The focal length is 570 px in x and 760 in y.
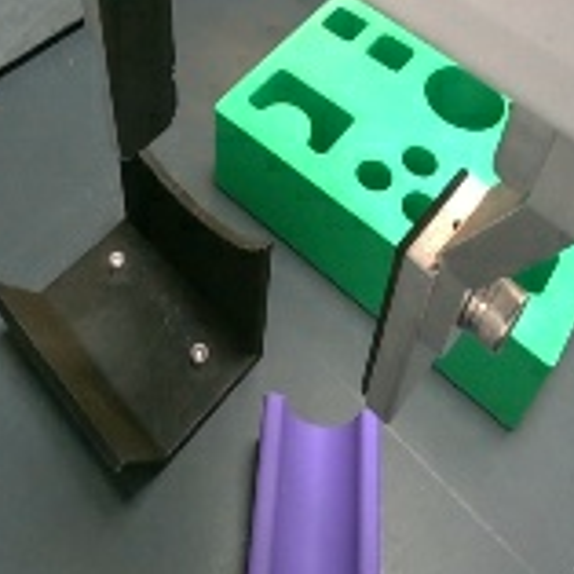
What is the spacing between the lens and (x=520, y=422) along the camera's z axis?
337mm

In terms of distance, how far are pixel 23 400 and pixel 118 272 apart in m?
0.082

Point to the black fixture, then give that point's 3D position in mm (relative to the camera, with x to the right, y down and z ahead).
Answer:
(126, 338), at (-95, 23, 328)

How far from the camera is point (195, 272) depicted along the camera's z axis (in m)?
0.340

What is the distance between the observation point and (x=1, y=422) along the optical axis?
300 mm

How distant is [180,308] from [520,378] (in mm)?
191

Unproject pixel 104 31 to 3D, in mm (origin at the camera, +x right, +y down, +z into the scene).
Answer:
(-52, -54, 161)

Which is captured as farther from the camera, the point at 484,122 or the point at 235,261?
the point at 484,122

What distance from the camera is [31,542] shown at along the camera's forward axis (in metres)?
0.270

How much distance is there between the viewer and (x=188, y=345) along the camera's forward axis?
330 mm

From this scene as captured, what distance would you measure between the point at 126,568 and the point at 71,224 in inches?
7.31

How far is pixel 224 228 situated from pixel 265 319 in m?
0.045

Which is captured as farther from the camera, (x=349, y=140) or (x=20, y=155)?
(x=20, y=155)

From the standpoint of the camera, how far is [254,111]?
14.73 inches

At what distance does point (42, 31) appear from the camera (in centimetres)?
46.1

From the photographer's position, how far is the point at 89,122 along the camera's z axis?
42.9 cm

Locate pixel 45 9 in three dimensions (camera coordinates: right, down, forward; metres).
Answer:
(-0.199, -0.172, 0.464)

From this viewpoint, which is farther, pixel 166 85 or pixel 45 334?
pixel 45 334
